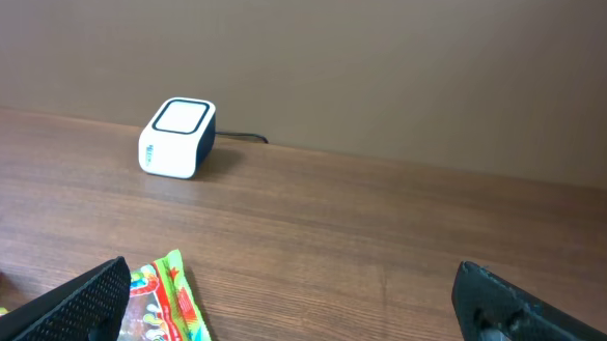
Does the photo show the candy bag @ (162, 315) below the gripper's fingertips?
Yes.
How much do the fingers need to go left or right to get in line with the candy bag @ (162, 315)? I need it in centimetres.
10.0 cm to the left.
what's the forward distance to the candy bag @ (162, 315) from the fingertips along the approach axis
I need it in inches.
4.3 in.
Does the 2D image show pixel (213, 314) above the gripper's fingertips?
No.
